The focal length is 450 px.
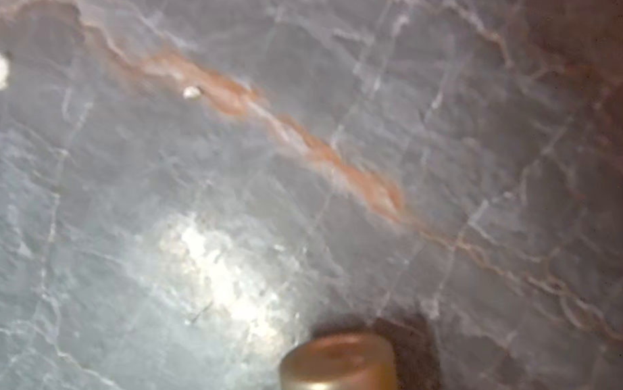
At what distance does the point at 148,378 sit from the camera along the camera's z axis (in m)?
0.097

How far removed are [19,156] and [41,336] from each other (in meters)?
0.035

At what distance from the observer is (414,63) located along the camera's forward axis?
83 millimetres

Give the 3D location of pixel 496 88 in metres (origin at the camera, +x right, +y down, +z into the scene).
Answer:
(0.033, -0.017, 0.080)

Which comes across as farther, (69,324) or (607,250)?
(69,324)

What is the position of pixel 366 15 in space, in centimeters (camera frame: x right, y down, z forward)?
(1.0, -2.9, 8.4)

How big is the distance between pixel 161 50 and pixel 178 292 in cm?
4.3

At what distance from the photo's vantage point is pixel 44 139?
97 mm

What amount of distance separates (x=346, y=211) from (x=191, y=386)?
48 mm

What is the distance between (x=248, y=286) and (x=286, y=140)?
2.8 centimetres

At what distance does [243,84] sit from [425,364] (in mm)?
61

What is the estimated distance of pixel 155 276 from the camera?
0.095 meters

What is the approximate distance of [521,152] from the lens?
80 mm

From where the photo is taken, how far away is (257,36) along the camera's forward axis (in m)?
0.088

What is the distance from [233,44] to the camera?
8.9cm

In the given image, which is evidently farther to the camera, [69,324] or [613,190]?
[69,324]

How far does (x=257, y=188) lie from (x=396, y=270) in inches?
1.19

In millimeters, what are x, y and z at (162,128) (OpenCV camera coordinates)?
(-27, -11, 93)

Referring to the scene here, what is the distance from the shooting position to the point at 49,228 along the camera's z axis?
9.9cm

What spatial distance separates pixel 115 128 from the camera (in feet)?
0.310
